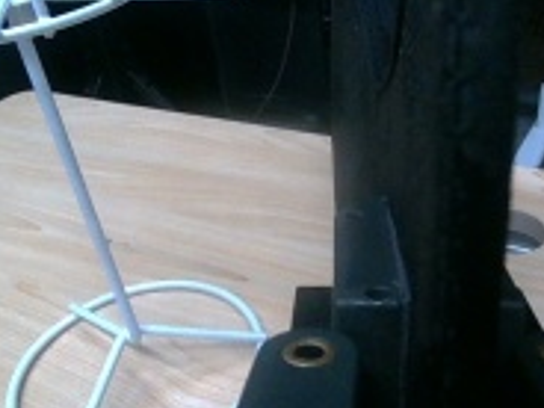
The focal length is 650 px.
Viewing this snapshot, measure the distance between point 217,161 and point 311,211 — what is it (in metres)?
0.12

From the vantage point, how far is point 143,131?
620 mm

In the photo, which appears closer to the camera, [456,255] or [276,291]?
[456,255]

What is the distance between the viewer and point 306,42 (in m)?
1.67

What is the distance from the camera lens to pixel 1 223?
51.0 cm

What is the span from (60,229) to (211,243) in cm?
12.1

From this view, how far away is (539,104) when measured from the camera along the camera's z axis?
1.89 metres

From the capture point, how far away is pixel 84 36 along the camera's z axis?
1.44 metres

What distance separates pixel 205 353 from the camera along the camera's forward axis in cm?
36.1

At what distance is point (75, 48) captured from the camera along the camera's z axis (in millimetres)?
1427

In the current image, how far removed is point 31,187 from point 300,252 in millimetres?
254

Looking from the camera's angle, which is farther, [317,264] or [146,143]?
[146,143]

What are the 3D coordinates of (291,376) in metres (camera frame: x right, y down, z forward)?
(0.002, 0.019, 0.069)

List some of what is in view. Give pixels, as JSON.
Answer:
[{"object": "small round metal fitting", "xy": [521, 232]}, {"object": "rack", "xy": [48, 4]}]

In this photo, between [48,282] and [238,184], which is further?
[238,184]

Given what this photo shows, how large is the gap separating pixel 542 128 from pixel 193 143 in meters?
1.49

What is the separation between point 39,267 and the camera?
0.45 metres

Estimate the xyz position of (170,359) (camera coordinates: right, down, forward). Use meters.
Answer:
(-0.055, 0.086, 0.360)
